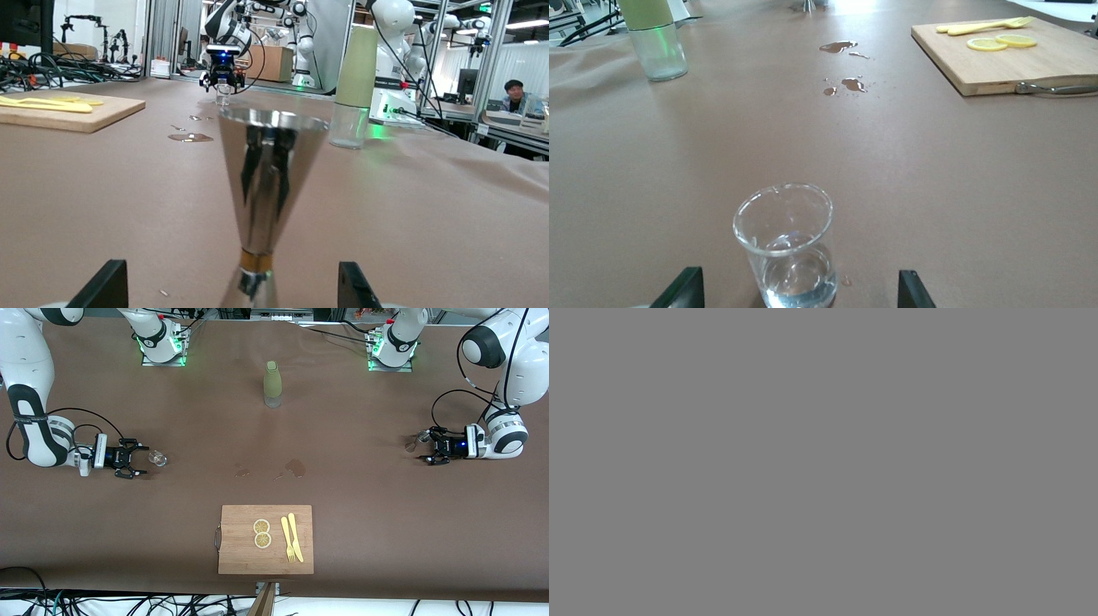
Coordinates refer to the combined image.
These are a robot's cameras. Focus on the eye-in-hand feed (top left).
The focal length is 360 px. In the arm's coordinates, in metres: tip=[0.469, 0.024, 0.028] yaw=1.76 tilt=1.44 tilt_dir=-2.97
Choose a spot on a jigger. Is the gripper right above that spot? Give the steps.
Jigger: pixel (261, 221)
Spot straight below the gripper: (234, 267)
Offset right in the image ≈ 0.009 m
Offset up in the image ≈ -0.016 m (as if seen from straight overhead; perspective puts the point's pixel above the landing spot)
Image right, in the arm's axes = (cos(yaw), sin(yaw)) = (cos(1.76), sin(1.76)) = (-0.188, 0.982)
Image up, in the arm's axes = (-sin(yaw), cos(yaw)) = (-0.982, -0.188)
Move = offset right × image right + offset up × image up = 0.009 × (-0.188, 0.982) + (-0.016) × (-0.982, -0.188) = (0.014, 0.012) m
Target = tip + move = (0.469, 0.024) + (0.014, 0.012) = (0.483, 0.036) m
Distance to move = √(0.014² + 0.012²) = 0.018 m
Lined up (within 0.02 m)? 0.018 < 0.02, so yes
